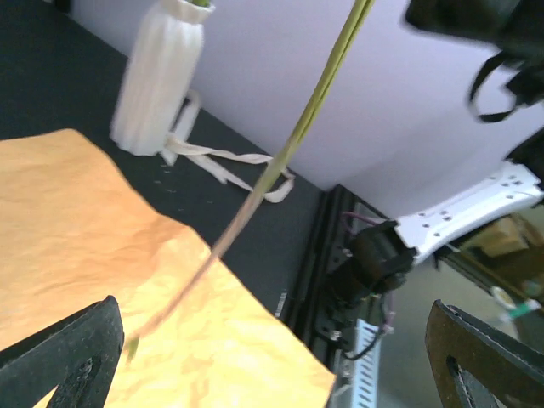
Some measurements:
camera-to-pixel (181, 150) distance ... 573mm
pixel (188, 307) to pixel (467, 308) straight line ... 638mm
closer to viewer pixel (188, 307) vs pixel (467, 308) ... pixel (188, 307)
depth to pixel (376, 42) ... 613mm
